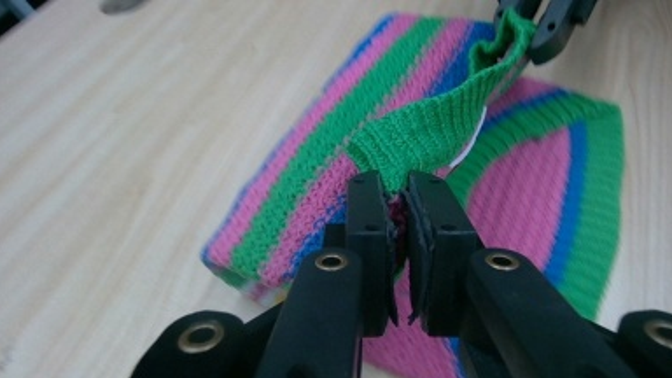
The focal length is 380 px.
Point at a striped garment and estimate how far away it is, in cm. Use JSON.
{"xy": [517, 195], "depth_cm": 17.4}
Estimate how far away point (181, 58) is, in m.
0.27
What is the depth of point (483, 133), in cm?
19.2
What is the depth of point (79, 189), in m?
0.22
